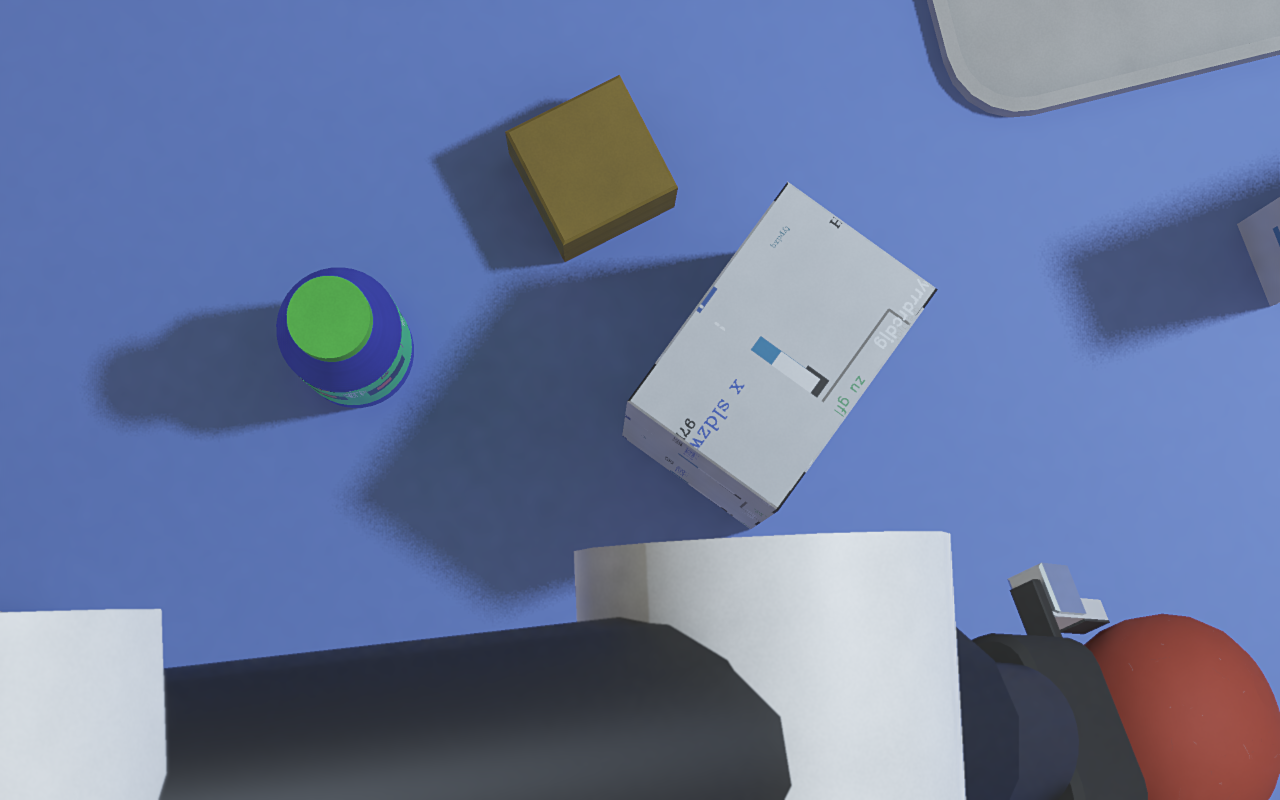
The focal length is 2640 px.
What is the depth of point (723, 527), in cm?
106.2
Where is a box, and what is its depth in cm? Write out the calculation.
Pixel: (774, 357)
Endpoints: (698, 304), (848, 412)
Size in pixels = √((848 − 698)² + (412 − 304)²) = 185 px
Actual size ≈ 6.3 cm
Distance = focal length × actual size / size in pixels = 2640 × 6.3 / 185 = 89.9 cm
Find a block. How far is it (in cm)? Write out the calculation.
Pixel: (592, 168)
Endpoints: (559, 105), (624, 231)
Size in pixels = √((624 − 559)² + (231 − 105)²) = 142 px
Actual size ≈ 5.7 cm
Distance = focal length × actual size / size in pixels = 2640 × 5.7 / 142 = 106.0 cm
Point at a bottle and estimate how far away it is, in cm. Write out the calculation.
Pixel: (345, 337)
Endpoints: (303, 380), (388, 295)
Size in pixels = √((388 − 303)² + (380 − 295)²) = 120 px
Actual size ≈ 4.4 cm
Distance = focal length × actual size / size in pixels = 2640 × 4.4 / 120 = 96.8 cm
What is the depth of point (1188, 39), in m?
1.08
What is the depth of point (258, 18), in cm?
107.7
